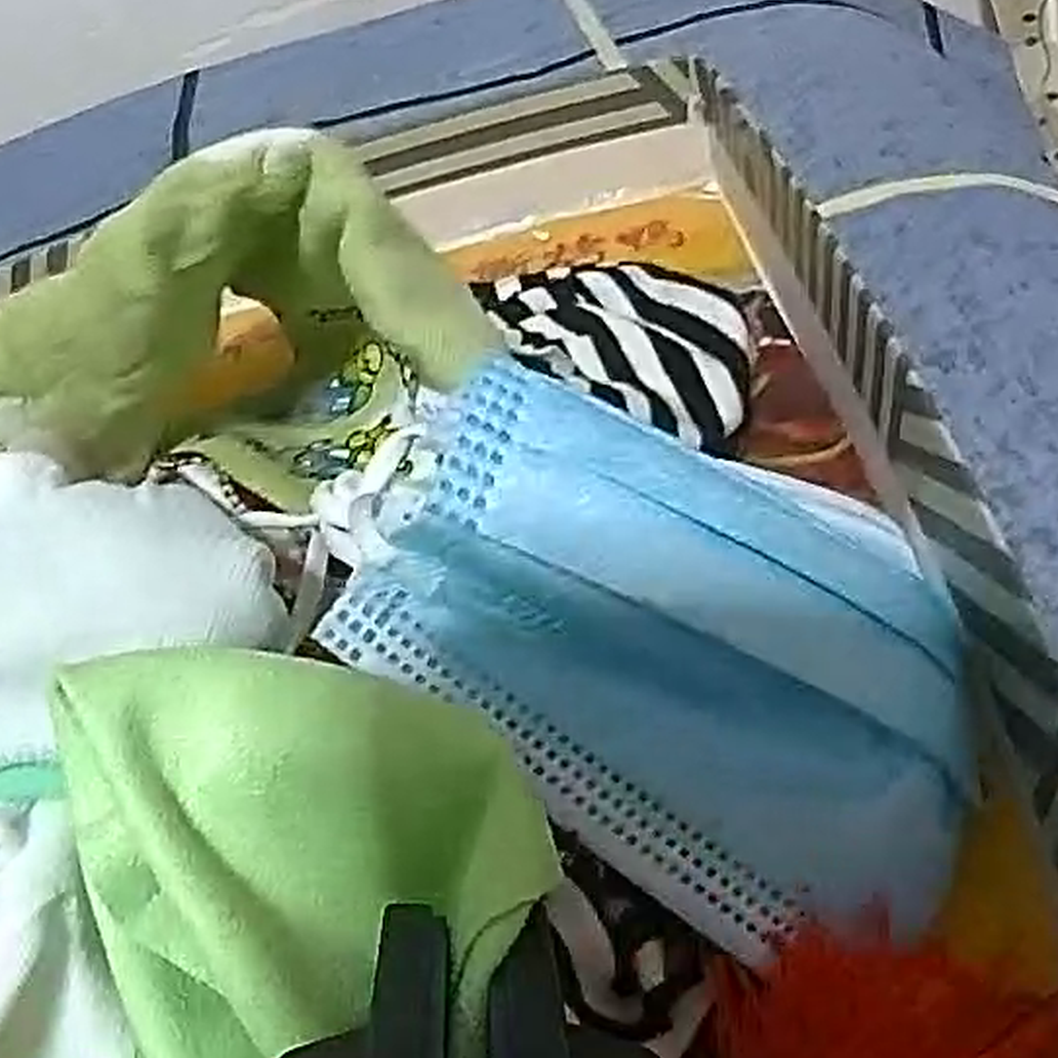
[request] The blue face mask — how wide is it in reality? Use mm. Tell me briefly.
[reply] About 51 millimetres across.
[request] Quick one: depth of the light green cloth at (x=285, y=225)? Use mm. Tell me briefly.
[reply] The depth is 180 millimetres.
